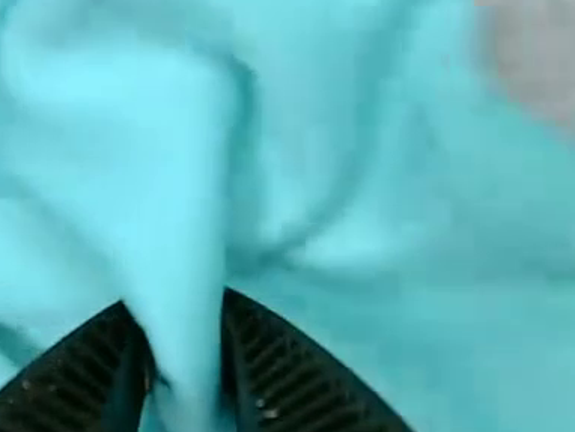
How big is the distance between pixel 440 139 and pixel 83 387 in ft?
0.327

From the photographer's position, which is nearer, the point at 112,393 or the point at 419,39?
the point at 112,393

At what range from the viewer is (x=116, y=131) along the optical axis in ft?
0.470

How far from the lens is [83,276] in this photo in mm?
143

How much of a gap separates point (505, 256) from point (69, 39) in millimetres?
111

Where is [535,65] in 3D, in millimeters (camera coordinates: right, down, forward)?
(63, -39, 183)

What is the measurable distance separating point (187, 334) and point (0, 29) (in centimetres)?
8.8

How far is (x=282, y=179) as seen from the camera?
0.155 m

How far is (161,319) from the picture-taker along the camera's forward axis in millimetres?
126

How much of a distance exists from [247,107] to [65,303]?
59 mm

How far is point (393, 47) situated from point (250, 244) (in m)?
0.056

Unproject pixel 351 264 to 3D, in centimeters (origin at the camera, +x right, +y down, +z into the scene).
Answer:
(1.4, 1.1, 15.8)

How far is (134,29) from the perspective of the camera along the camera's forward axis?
0.152 metres

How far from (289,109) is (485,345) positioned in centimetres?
6.9

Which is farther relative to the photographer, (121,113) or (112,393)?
(121,113)

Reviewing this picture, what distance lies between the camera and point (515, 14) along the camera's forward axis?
0.181 meters

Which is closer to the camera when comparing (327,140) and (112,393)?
(112,393)

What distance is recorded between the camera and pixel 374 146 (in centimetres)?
15.9

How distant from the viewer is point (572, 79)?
0.184m

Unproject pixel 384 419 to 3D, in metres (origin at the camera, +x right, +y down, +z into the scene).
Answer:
(0.013, 0.027, 0.094)

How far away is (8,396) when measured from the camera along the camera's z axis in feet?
0.309
